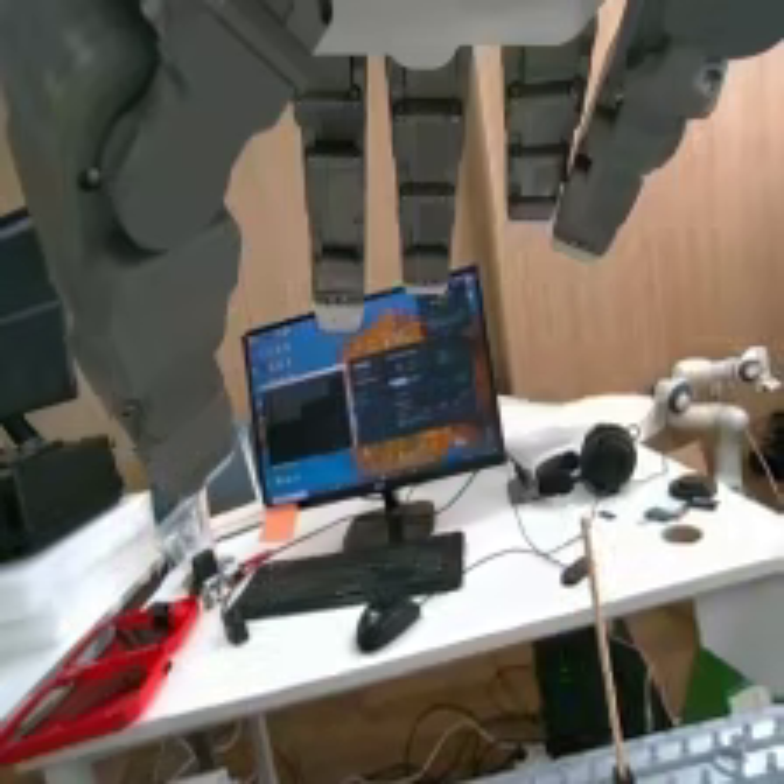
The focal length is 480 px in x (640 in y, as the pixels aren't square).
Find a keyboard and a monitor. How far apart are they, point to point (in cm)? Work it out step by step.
Keyboard: at (435, 565), depth ~ 86.1 cm
Monitor: at (390, 404), depth ~ 105.2 cm
Gap in the image plane ~ 23.0 cm
Depth gap = 105.2 - 86.1 = 19.1 cm
Distance = sqrt(gap in the image plane**2 + depth gap**2) = sqrt(23.0**2 + 19.1**2) = 29.9 cm
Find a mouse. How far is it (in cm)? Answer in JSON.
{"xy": [383, 624], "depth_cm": 71.6}
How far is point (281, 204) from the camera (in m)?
2.736
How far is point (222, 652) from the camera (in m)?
0.808
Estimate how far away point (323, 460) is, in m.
1.076
